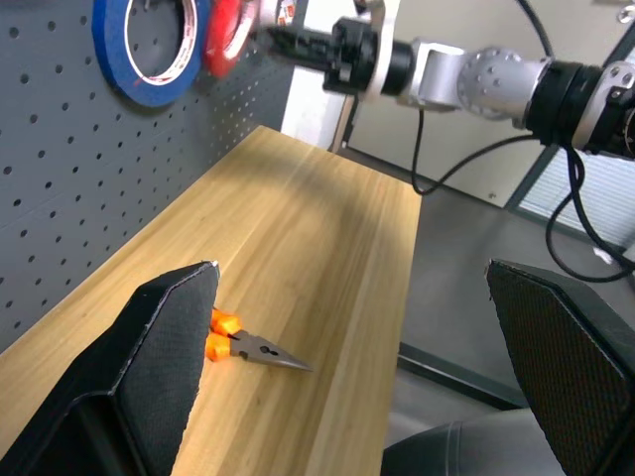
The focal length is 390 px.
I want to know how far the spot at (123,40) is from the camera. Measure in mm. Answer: The depth is 265 millimetres.
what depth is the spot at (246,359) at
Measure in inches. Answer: Roughly 12.6 inches from the viewpoint.
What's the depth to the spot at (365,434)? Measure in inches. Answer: Depth: 11.7 inches.
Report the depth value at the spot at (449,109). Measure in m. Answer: Estimated at 0.367 metres.
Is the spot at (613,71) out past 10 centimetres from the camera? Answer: Yes
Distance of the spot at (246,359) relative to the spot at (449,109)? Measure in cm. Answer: About 29.2 centimetres, straight-line.
